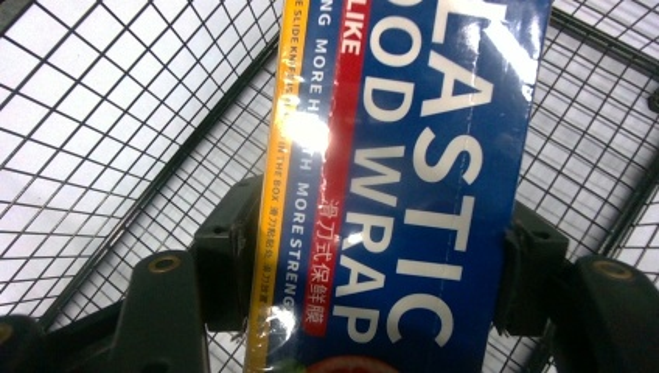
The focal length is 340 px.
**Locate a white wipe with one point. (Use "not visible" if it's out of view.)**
not visible

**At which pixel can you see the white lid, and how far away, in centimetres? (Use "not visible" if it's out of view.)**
not visible

**How far do you reckon the point at 174,201 is from the point at 69,162? Report lengths in centimetres.**
5.7 cm.

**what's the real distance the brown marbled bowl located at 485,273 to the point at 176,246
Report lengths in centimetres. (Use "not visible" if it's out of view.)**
not visible

